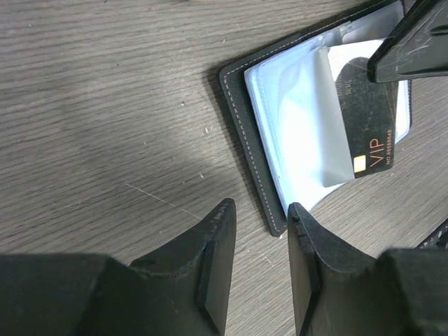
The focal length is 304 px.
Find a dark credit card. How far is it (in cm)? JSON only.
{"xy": [369, 120], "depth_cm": 18.7}
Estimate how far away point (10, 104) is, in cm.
10.0
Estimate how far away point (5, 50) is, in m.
0.096
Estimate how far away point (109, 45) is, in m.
0.113
